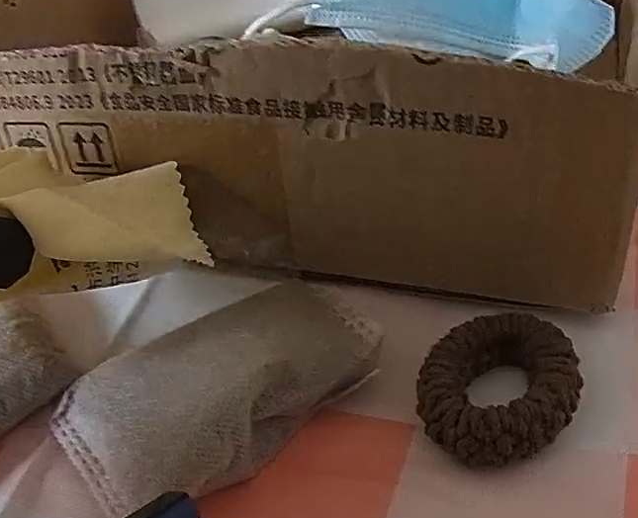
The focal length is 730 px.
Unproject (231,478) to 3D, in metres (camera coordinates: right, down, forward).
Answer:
(-0.022, 0.053, 0.175)

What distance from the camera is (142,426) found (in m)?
0.173

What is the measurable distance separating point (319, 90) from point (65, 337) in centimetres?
11.1

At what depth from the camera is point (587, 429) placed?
179 mm

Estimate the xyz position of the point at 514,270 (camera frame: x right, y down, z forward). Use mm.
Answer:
(56, 3, 205)

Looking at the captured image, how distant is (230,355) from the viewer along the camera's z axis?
0.181 metres

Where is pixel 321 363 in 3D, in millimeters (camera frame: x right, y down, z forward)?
(1, 27, 188)

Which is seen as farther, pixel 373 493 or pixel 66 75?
pixel 66 75

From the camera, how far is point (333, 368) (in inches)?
7.49

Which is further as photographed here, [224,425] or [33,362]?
[33,362]

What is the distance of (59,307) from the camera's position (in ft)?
0.781

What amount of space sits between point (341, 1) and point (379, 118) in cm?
12.4

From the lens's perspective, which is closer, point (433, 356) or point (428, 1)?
point (433, 356)

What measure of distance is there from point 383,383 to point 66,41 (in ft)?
0.763

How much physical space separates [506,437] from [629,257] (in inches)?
3.72

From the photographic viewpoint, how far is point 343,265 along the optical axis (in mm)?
225

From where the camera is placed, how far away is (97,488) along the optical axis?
0.567 feet

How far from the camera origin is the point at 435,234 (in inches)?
8.15

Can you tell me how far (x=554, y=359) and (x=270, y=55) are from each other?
0.109m

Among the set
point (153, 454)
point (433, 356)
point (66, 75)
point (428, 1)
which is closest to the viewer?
point (153, 454)

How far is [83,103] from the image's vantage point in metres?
0.217

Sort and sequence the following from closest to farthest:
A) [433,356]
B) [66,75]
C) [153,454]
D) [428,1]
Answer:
[153,454], [433,356], [66,75], [428,1]
